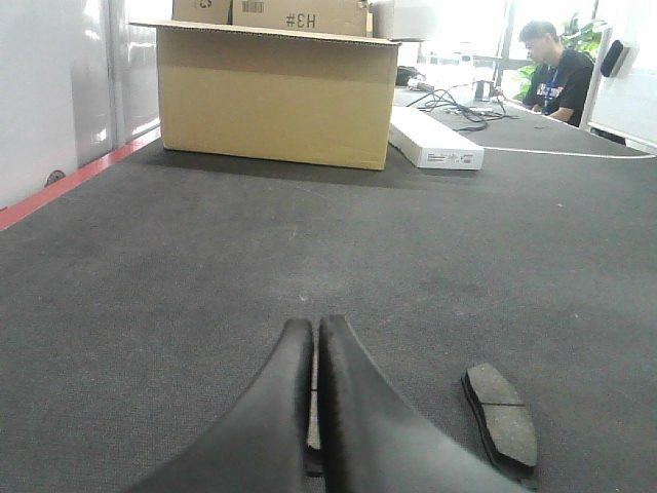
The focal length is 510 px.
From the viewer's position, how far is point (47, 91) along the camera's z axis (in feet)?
2.668

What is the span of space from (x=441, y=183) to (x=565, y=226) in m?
0.243

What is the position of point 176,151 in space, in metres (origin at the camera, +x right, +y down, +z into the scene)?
(-0.288, -0.150, 1.048)

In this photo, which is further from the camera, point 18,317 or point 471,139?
point 471,139

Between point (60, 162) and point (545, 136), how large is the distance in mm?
1361

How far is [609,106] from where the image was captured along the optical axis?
166.7 cm

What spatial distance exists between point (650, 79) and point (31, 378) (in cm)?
168.6

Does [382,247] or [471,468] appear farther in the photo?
[382,247]

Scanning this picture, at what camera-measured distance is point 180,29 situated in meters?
0.906

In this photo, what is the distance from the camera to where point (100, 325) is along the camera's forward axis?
44.3 centimetres

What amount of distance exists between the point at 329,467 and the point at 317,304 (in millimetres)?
427

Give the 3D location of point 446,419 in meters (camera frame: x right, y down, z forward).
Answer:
(0.093, 0.140, 0.364)

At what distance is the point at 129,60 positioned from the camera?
3.750ft

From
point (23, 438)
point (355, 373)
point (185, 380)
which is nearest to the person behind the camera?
point (355, 373)

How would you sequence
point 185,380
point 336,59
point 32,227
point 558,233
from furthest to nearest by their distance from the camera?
point 336,59
point 558,233
point 32,227
point 185,380

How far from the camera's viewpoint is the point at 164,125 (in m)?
1.023

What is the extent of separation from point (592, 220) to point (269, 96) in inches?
24.05

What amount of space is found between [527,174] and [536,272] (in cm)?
54.3

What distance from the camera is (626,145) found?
1586mm

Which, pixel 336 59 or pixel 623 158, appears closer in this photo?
pixel 336 59

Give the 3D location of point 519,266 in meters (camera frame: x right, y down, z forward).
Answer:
(0.251, 0.052, 0.625)

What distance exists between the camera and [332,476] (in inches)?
2.93

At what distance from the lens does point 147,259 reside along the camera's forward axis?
0.569 m
